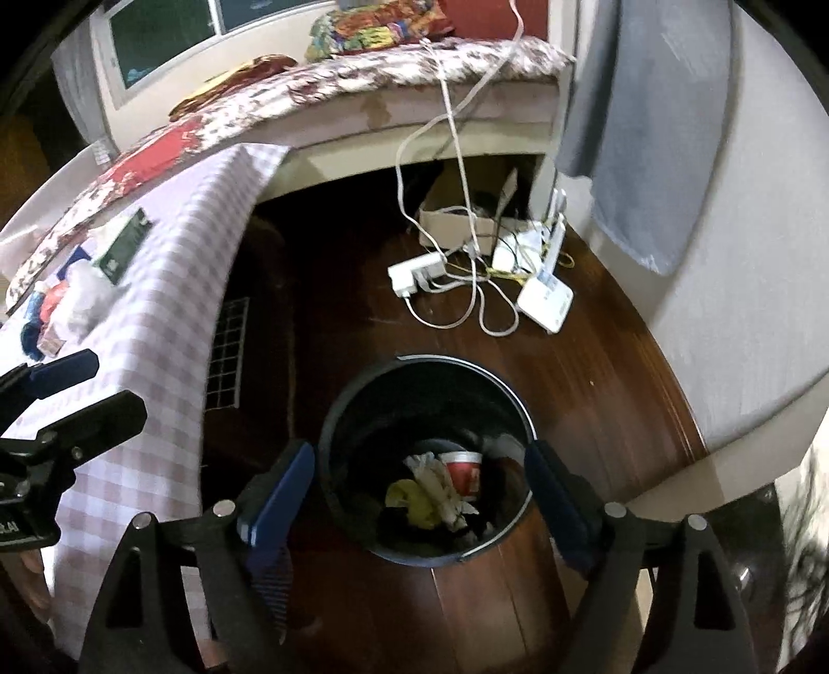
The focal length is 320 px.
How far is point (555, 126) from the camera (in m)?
0.575
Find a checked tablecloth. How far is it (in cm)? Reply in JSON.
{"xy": [156, 322], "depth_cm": 20.3}
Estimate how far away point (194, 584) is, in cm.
15.2
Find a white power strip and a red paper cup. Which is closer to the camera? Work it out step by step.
White power strip: at (410, 270), depth ≈ 72.0 cm
Red paper cup: at (464, 469), depth ≈ 47.9 cm
Comparison: 47.9 < 72.0
Answer: red paper cup
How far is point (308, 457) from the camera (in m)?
0.106
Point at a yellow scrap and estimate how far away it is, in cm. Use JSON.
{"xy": [410, 498], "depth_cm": 47.6}
